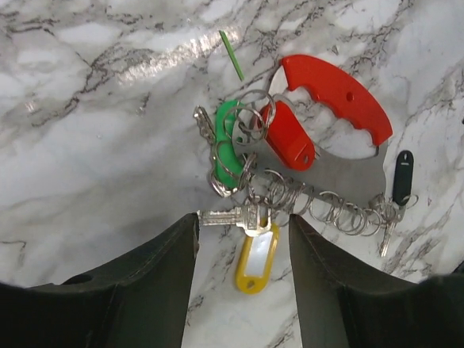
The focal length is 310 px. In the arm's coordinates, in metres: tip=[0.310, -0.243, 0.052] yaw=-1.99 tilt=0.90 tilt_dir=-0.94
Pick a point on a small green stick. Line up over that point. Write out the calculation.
Small green stick: at (223, 33)
Going straight down, the gripper lands at: (212, 208)
Error right in the image: about 0.007 m
Error up in the image: about 0.096 m
Image right, in the arm's axes = (cos(yaw), sin(yaw)) = (cos(-1.99), sin(-1.99)) = (-0.407, -0.913)
Image up, in the arm's axes = (-sin(yaw), cos(yaw)) = (0.913, -0.407)
Move = error right * image right + error up * image up = 0.007 * (-0.407, -0.913) + 0.096 * (0.913, -0.407) = (0.085, -0.045) m
Goal = tip + move = (0.310, -0.243) + (0.085, -0.045) = (0.395, -0.288) m
Length of the move = sqrt(0.085^2 + (-0.045)^2) = 0.096 m
Already lined up (within 0.02 m)? 0.096 >= 0.02, so no
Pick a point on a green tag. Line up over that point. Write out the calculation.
Green tag: at (230, 160)
Going straight down, the gripper lands at: (212, 208)
Error right in the image: about 0.009 m
Error up in the image: about 0.027 m
Image right, in the arm's axes = (cos(yaw), sin(yaw)) = (cos(-1.99), sin(-1.99)) = (-0.407, -0.913)
Image up, in the arm's axes = (-sin(yaw), cos(yaw)) = (0.913, -0.407)
Move = error right * image right + error up * image up = 0.009 * (-0.407, -0.913) + 0.027 * (0.913, -0.407) = (0.021, -0.019) m
Goal = tip + move = (0.310, -0.243) + (0.021, -0.019) = (0.331, -0.262) m
Length of the move = sqrt(0.021^2 + (-0.019)^2) = 0.028 m
Already lined up (within 0.02 m)? 0.028 >= 0.02, so no
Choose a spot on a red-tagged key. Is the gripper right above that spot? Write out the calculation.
Red-tagged key: at (288, 139)
Going straight down, the gripper lands at: (212, 208)
Error right in the image: about 0.044 m
Error up in the image: about 0.039 m
Image right, in the arm's axes = (cos(yaw), sin(yaw)) = (cos(-1.99), sin(-1.99)) = (-0.407, -0.913)
Image up, in the arm's axes = (-sin(yaw), cos(yaw)) = (0.913, -0.407)
Move = error right * image right + error up * image up = 0.044 * (-0.407, -0.913) + 0.039 * (0.913, -0.407) = (0.018, -0.056) m
Goal = tip + move = (0.310, -0.243) + (0.018, -0.056) = (0.328, -0.299) m
Length of the move = sqrt(0.018^2 + (-0.056)^2) = 0.059 m
Lined up (within 0.02 m)? 0.059 >= 0.02, so no
